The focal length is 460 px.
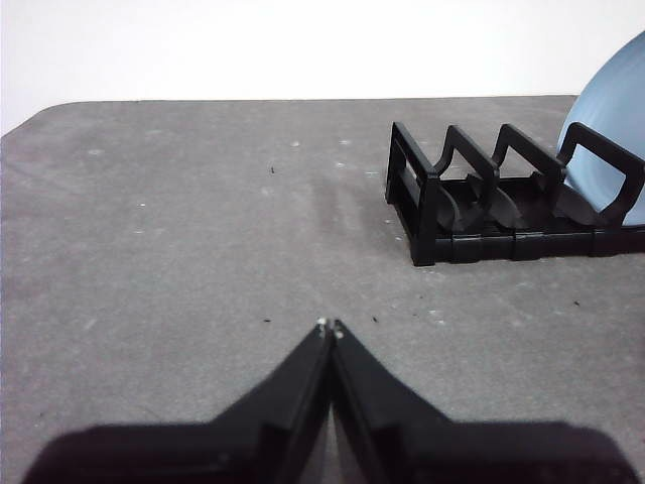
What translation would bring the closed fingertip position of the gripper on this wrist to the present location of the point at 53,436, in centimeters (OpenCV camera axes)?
(-13.7, 6.9, 9.6)

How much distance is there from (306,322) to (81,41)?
1.996ft

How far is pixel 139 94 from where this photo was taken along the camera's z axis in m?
0.72

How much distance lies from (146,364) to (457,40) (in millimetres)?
676

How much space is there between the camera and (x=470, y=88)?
0.77 metres

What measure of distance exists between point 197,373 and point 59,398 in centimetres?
7.1

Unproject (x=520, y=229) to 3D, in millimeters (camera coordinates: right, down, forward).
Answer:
(153, -11, 369)

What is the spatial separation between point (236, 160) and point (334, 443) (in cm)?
36.9

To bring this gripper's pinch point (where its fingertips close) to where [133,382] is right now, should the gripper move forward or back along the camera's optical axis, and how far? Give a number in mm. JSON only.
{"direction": "forward", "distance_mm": 125}

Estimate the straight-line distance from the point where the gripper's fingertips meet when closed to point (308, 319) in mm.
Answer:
175

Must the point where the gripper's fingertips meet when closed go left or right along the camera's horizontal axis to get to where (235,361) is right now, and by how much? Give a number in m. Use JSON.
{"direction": "left", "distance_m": 0.056}

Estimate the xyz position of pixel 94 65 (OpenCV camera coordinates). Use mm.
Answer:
(-351, -265, 686)

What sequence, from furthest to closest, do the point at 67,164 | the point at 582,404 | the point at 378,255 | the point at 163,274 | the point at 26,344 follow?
the point at 67,164, the point at 378,255, the point at 163,274, the point at 26,344, the point at 582,404

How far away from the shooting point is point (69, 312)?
305 mm

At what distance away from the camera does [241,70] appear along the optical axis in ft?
2.35

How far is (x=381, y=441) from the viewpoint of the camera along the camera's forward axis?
66 mm

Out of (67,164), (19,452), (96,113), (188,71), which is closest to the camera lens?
(19,452)

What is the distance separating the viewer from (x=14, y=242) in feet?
1.23

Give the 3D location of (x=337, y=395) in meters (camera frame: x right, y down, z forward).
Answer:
(0.002, 0.035, 0.106)

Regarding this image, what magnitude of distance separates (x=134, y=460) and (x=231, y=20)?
726mm

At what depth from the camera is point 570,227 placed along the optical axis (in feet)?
1.27

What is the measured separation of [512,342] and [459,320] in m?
0.04

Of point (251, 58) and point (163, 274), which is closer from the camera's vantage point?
point (163, 274)

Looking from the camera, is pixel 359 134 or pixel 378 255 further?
pixel 359 134

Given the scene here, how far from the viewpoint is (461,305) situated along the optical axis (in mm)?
323

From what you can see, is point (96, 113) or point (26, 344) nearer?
point (26, 344)

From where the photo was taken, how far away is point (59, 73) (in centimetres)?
68.5
